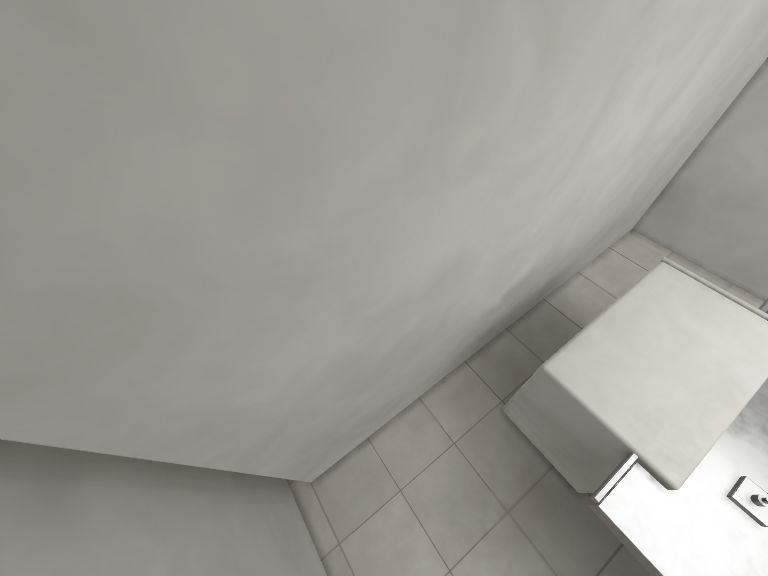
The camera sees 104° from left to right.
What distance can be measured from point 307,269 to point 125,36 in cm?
43.3

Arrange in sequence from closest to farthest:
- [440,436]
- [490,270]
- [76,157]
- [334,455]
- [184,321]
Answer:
[76,157]
[184,321]
[490,270]
[334,455]
[440,436]

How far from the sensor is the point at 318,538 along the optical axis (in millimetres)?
1791

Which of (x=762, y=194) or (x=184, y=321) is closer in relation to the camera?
(x=184, y=321)

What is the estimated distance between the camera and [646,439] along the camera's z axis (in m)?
1.20

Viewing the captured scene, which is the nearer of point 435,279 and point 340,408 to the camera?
point 435,279

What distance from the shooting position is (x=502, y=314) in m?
2.04

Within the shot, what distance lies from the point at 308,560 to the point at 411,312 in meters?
1.50

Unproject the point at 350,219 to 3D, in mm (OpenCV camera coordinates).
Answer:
(-72, -147, 649)

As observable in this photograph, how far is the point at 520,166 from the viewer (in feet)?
3.02

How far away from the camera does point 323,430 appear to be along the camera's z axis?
1435 millimetres

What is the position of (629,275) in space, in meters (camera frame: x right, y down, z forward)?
(2.116, -0.108, 2.603)

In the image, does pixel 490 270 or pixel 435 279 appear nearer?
pixel 435 279

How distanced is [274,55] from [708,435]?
1.84 metres

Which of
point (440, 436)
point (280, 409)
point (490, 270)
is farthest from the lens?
point (440, 436)

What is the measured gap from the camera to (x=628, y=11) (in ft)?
2.44

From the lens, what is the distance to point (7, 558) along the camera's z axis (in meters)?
0.53

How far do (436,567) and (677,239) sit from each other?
313.3 cm

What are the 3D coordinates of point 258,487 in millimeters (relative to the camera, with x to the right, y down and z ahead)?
(-646, 1026, 1554)

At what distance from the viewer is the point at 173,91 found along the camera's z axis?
0.35 m

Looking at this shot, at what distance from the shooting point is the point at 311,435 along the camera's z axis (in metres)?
1.38

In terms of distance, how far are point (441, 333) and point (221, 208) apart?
1243 mm

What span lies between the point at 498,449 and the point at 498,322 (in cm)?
82.5
